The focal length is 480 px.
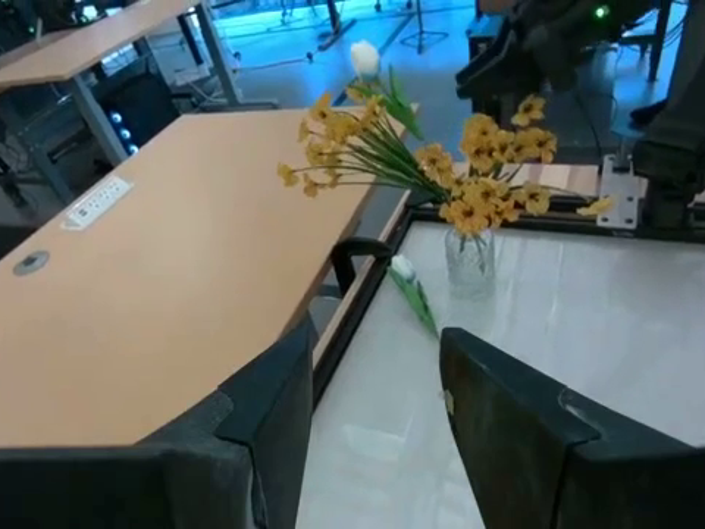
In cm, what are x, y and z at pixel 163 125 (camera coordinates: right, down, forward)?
(-144.4, -105.9, 356.6)

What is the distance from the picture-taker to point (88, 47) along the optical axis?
267.7 cm

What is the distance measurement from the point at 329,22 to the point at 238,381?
208.43 inches

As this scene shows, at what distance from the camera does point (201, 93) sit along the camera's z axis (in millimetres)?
3691

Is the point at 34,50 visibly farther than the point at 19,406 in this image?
Yes

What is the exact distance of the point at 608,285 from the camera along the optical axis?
0.648 metres

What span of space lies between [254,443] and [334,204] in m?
0.844

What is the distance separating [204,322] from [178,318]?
0.054 meters

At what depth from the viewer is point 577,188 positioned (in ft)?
2.652

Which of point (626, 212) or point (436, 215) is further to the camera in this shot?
point (436, 215)

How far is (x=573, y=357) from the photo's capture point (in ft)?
1.885

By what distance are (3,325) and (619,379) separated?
959mm

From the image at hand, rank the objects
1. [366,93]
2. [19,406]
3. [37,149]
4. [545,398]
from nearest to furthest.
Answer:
1. [545,398]
2. [366,93]
3. [19,406]
4. [37,149]

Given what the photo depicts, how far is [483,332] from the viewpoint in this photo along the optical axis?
24.80 inches

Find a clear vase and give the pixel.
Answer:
[470,253]

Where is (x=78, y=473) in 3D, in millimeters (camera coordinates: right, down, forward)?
(-21, 16, 35)

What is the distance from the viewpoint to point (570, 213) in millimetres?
753

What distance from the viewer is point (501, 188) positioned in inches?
18.85
